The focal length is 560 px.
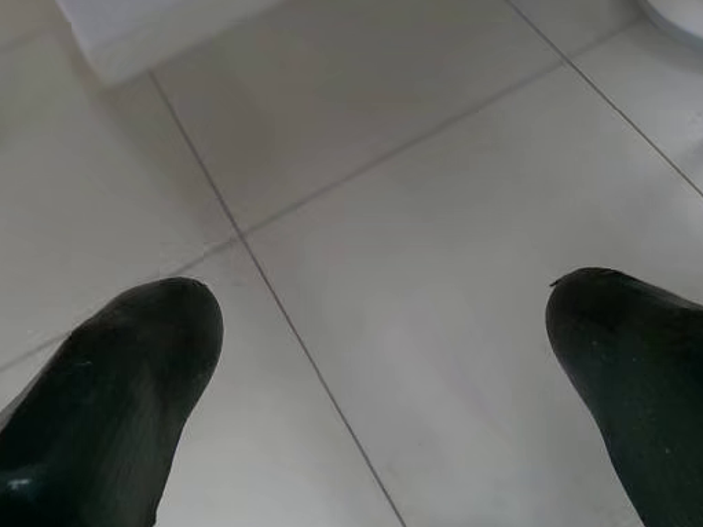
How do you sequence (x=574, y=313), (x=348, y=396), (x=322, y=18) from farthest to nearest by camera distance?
1. (x=322, y=18)
2. (x=348, y=396)
3. (x=574, y=313)

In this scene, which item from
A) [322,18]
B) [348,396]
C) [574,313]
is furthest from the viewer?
[322,18]

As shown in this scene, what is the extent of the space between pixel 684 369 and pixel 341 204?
0.774 meters

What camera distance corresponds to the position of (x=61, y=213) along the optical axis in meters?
0.831

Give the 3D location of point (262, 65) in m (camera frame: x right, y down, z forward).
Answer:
(-0.148, -0.328, 0.922)

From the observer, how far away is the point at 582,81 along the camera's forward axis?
0.872 metres

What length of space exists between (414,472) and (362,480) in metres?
0.063

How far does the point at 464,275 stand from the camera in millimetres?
781

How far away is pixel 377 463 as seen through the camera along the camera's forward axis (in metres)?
0.672

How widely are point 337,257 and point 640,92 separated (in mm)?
533

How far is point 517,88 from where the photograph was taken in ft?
2.877

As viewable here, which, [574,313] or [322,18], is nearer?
[574,313]

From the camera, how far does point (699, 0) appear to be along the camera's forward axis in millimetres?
881

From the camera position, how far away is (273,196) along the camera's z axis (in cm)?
83.8

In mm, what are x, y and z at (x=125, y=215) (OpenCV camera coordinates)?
(-334, -71, 823)

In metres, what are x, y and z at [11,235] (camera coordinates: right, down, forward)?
(-0.510, -0.041, 0.826)

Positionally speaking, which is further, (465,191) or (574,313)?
(465,191)

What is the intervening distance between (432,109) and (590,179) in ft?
0.841

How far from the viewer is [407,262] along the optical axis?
0.794 metres

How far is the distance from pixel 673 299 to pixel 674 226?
2.657ft

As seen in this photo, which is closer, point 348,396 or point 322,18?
point 348,396

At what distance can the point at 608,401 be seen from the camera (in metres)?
0.084

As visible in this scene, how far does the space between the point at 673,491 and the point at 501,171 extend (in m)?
0.802
